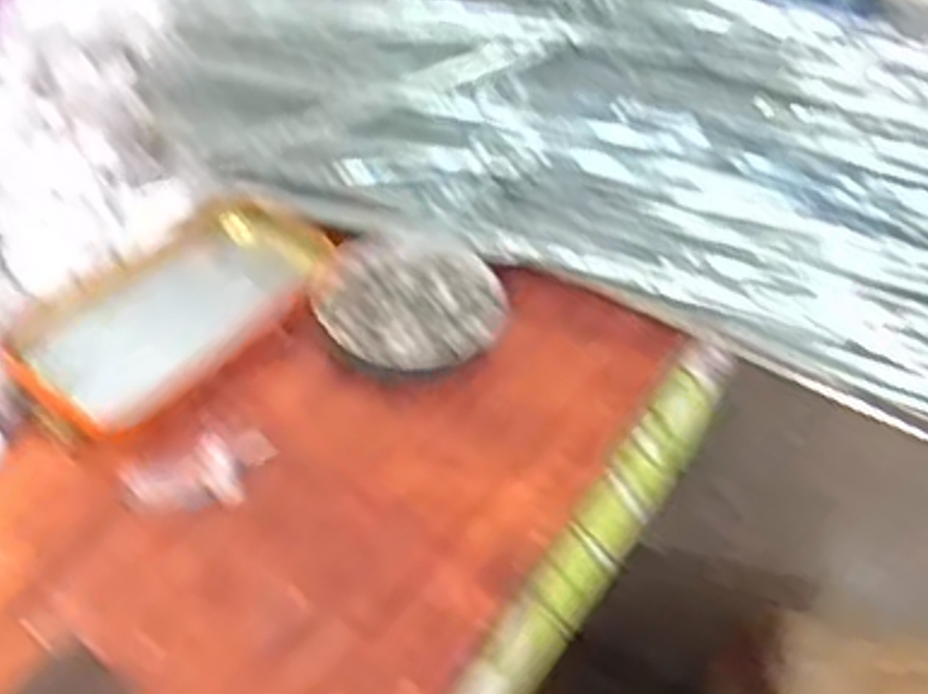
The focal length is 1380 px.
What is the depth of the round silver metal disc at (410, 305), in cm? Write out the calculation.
Endpoints: (312, 305), (510, 305)
Real size ≈ 9.1 cm
Size in pixels = 510 - 312 = 198 px
Depth = focal length × real size / size in pixels = 1380 × 9.1 / 198 = 63.4 cm
